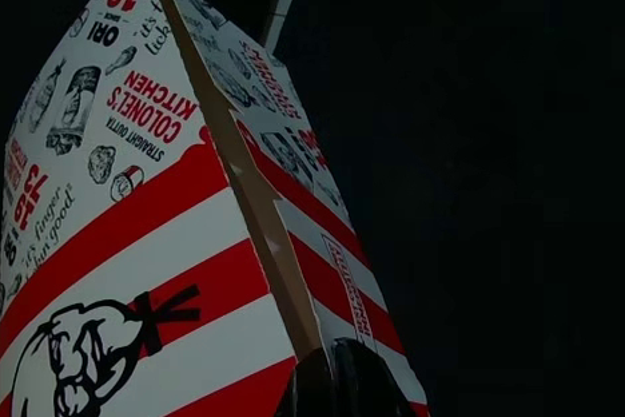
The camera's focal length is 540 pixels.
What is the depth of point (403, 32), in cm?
56.3
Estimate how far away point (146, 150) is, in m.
0.153
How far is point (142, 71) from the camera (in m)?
0.166
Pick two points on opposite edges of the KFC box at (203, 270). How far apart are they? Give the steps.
Real size: about 12.9 cm
Endpoints: (0, 261), (374, 278)
Size in the image = sqrt((374 - 0)^2 + (278 - 261)^2) = 374 px
